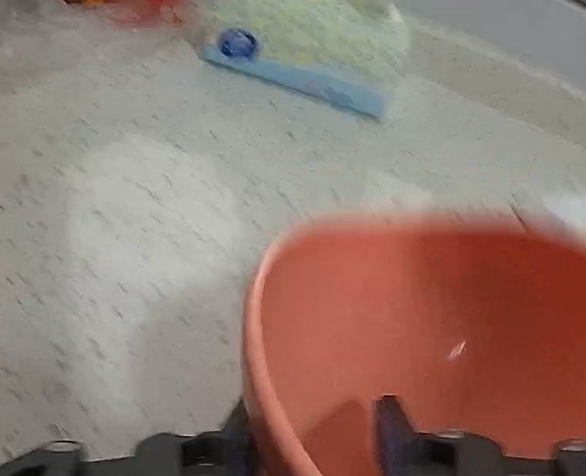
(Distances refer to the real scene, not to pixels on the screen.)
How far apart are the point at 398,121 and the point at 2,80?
26.5cm

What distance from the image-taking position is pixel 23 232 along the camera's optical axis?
247 millimetres

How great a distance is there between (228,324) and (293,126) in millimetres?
163

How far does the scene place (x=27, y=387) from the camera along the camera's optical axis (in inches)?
7.61

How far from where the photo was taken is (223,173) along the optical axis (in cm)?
31.0

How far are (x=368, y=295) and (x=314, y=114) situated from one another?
0.763 ft

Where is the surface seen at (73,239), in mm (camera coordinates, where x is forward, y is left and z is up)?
(252, 99, 0)

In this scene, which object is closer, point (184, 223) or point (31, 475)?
point (31, 475)

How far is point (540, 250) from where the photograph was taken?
177 mm

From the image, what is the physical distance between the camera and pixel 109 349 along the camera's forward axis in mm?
215

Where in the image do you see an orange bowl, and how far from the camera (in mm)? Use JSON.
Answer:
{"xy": [471, 344], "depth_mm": 183}

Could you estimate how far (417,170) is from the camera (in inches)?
14.03

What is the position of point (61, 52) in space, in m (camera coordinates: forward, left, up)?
(0.359, 0.156, 0.125)

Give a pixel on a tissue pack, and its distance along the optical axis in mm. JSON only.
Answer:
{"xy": [314, 38], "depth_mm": 369}

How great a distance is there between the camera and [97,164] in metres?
0.293

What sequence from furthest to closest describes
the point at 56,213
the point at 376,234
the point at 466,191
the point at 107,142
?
1. the point at 466,191
2. the point at 107,142
3. the point at 56,213
4. the point at 376,234

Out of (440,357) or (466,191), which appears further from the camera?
(466,191)

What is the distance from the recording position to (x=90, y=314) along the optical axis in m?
0.225

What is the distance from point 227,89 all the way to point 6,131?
0.483 feet
